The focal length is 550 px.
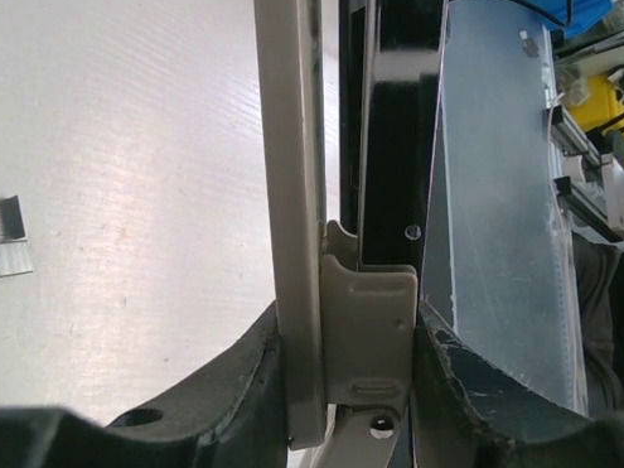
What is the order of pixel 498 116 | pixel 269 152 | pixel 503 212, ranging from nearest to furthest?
pixel 269 152 < pixel 503 212 < pixel 498 116

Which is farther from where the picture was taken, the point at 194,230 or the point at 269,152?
the point at 194,230

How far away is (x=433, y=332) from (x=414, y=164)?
1.41 inches

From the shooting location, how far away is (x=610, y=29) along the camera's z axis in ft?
11.553

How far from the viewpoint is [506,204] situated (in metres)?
0.642

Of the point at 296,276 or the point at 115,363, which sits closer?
the point at 296,276

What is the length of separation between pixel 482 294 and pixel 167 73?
0.382 m

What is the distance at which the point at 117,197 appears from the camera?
258 millimetres

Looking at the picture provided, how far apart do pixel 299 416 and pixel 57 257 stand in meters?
0.155

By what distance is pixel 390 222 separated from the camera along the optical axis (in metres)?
0.114

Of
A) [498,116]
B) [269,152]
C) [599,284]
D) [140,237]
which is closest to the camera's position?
[269,152]

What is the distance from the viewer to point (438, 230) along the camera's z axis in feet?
1.613

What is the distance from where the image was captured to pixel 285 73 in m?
0.096

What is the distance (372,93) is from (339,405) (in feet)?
0.229

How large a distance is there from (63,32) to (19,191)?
0.250ft

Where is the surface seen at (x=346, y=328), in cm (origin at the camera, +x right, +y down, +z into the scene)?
(0.8, 2.1, 11.8)

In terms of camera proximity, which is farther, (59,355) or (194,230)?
(194,230)

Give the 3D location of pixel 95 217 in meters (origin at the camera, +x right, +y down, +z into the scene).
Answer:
(-0.094, -0.007, 0.248)

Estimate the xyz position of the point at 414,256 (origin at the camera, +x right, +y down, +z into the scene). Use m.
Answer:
(0.022, 0.005, 0.116)

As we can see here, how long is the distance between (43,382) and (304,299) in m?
0.157

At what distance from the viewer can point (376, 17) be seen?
10.2cm

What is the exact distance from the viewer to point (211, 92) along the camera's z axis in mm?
313

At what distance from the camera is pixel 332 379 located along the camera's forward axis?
0.122 metres
